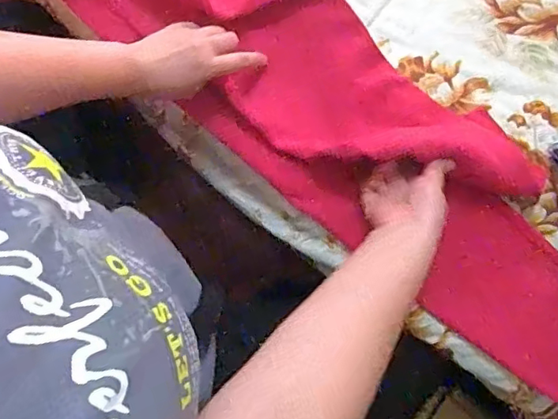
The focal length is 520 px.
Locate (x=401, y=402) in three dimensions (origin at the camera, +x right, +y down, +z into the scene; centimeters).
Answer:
(17.3, 26.0, 77.3)

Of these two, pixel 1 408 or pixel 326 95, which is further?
pixel 326 95

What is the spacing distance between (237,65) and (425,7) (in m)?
0.255

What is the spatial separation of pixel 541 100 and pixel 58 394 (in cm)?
57.0

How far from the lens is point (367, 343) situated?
39.5cm

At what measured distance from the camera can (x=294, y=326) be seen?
1.329ft

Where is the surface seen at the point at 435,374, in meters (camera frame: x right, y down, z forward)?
(0.221, 0.223, 0.768)

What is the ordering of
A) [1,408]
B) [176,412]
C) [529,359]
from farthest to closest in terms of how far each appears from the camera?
[529,359] → [176,412] → [1,408]

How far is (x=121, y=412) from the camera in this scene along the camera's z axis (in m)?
0.258

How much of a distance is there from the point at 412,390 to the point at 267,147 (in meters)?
0.420

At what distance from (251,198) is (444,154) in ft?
0.758

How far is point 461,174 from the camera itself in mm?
532

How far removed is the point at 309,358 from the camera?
0.373 meters

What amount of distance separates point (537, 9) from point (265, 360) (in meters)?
0.535

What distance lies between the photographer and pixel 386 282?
0.418m

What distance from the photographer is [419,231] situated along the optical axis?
448 millimetres

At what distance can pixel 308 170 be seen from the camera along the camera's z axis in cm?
58.0

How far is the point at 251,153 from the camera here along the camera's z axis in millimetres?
597

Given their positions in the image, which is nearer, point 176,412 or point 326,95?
point 176,412

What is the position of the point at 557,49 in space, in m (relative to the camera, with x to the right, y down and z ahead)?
(0.339, -0.195, 0.603)

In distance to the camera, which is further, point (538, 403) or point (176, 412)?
point (538, 403)

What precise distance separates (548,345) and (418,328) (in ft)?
0.416

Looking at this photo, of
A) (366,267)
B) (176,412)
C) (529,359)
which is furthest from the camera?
(529,359)
